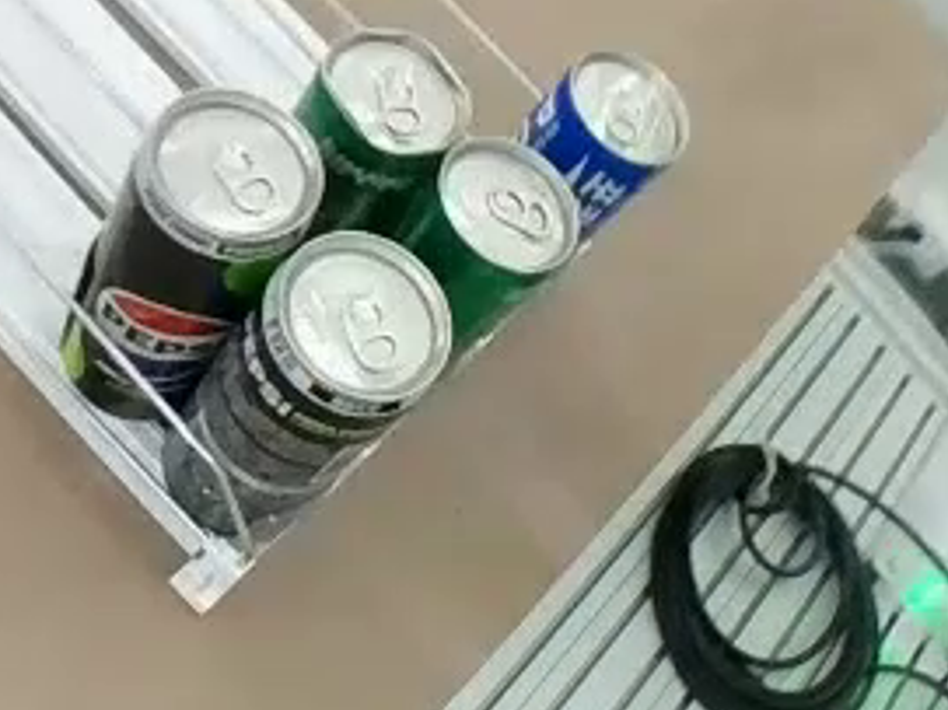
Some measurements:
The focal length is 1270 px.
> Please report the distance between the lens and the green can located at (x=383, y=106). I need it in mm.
394 mm
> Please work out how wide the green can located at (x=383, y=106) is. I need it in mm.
49 mm
